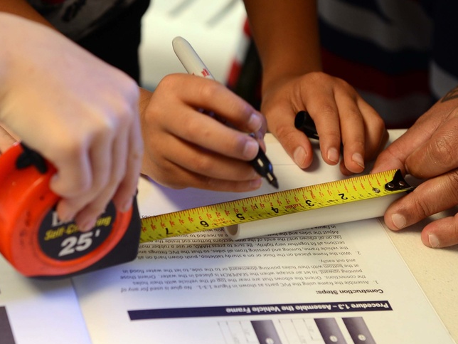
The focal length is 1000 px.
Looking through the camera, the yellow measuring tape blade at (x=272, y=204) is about 71.5 cm away.
